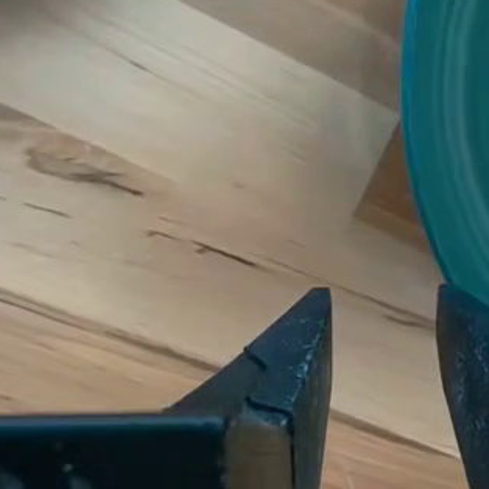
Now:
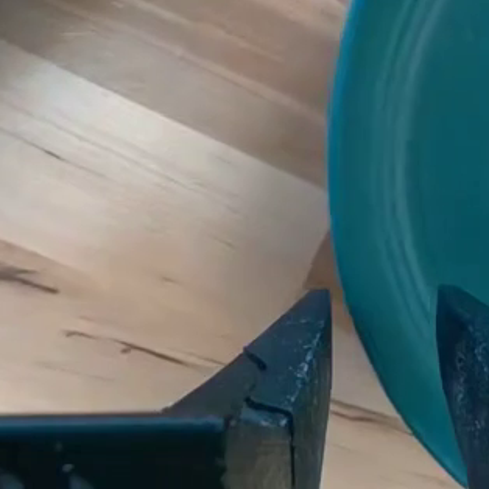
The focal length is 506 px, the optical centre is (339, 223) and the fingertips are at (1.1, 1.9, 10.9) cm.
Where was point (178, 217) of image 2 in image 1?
[250, 127]
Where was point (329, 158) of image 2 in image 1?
[402, 86]
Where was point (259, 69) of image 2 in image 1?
out of view
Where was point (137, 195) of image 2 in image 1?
[214, 106]
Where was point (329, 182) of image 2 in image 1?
[401, 108]
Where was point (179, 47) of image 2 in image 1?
out of view
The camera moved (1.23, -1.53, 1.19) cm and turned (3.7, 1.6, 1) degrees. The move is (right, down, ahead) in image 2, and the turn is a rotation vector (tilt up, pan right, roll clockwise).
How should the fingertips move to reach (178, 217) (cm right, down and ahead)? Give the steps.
Match in image 1: (250, 127)
Lens distortion: small
Corrected for the turn = (250, 127) rotated by (-3.7, -1.6, -1) degrees = (235, 162)
Disparity in x = 235 − 178 = 57 px
Pixels from centre = 235 − 339 = -104 px
Depth = (focal length × move right − pixels from centre × move ahead) / disparity = (506 × 1.23 − (-104) × 1.19) / 57 = (622.38 − (-123.76)) / 57 = 746.14 / 57 = 13.1 cm
Right of the camera = (x − centre x) × depth / focal length = (178 − 339) × 13.1 / 506 = -4.2 cm
Down from the camera = (y − centre y) × depth / focal length = (217 − 223) × 13.1 / 506 = -0.2 cm
Offset = (right, down, depth) − fingertips = (-4.2, -0.2, 13.1) − (1.1, 1.9, 10.9) = (-5.3, -2.1, 2.2) cm
Would the fingertips close on that exact spot? no
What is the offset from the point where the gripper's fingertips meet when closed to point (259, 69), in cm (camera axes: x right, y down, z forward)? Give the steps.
Match in image 1: out of view, so can't triangulate
Estimated depth ≈ 12.6 cm
Right of the camera = (x − centre x) × depth / focal length = (259 − 339) × 12.6 / 506 = -2.0 cm
Down from the camera = (y − centre y) × depth / focal length = (69 − 223) × 12.6 / 506 = -3.8 cm
Offset = (right, down, depth) − fingertips = (-2.0, -3.8, 12.6) − (1.1, 1.9, 10.9) = (-3.1, -5.7, 1.7) cm
Would the fingertips close on that exact spot? no
